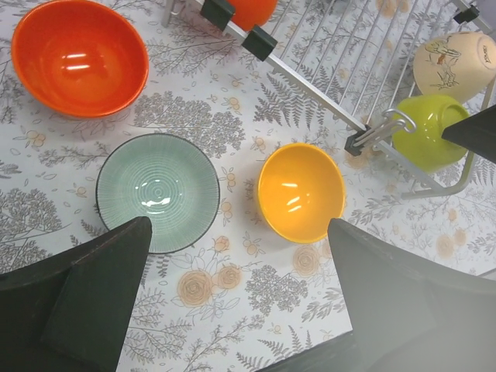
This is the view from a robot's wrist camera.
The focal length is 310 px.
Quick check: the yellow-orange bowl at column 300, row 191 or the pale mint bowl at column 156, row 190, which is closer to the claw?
The pale mint bowl

